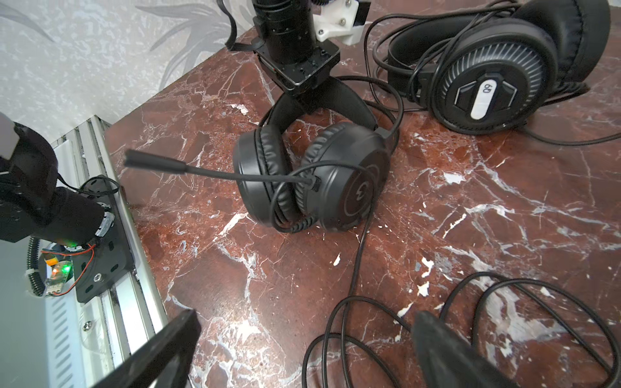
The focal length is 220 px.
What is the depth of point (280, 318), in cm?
22.0
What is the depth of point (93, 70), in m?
0.462
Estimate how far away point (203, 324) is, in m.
0.234
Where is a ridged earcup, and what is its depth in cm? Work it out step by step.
Pixel: (487, 91)
Edge pixels: (453, 49), (537, 107)
Size in pixels = sqrt((537 - 453)^2 + (107 - 49)^2) = 102 px
Actual size: about 9.6 cm
Distance from the camera = focal length * actual size / size in pixels = 220 * 9.6 / 102 = 20.7 cm
